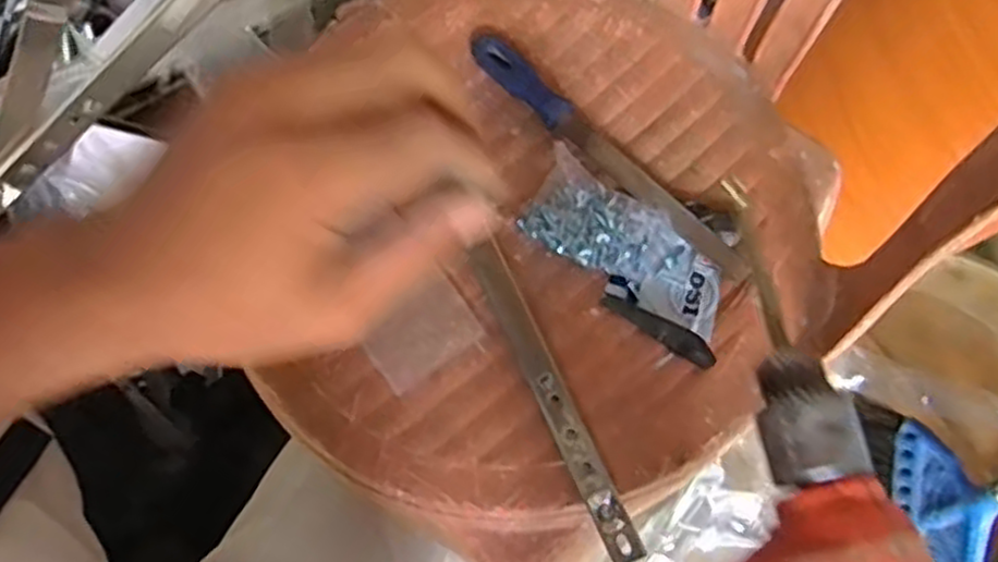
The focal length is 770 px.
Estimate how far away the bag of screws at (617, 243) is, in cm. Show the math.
Endpoints: (541, 187), (717, 310)
Physical size: about 13.1 cm
Apparent size = sqrt((717 - 541)^2 + (310 - 187)^2) = 215 px
Distance = focal length * physical size / apparent size = 770 * 13.1 / 215 = 46.9 cm
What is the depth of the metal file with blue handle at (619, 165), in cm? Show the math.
Endpoints: (472, 36), (741, 279)
Physical size: about 23.2 cm
Apparent size = sqrt((741 - 472)^2 + (279 - 36)^2) = 363 px
Distance = focal length * physical size / apparent size = 770 * 23.2 / 363 = 49.2 cm
